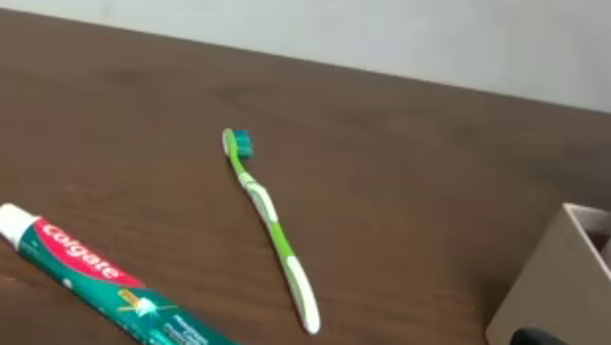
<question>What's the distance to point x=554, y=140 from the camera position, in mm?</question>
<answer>623 mm</answer>
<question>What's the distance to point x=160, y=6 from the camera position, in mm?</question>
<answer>579 mm</answer>
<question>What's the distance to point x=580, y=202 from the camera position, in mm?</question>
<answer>539 mm</answer>
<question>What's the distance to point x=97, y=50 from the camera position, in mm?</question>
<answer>535 mm</answer>
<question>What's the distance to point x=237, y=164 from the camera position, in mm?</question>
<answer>434 mm</answer>
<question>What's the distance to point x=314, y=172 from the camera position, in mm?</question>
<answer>470 mm</answer>
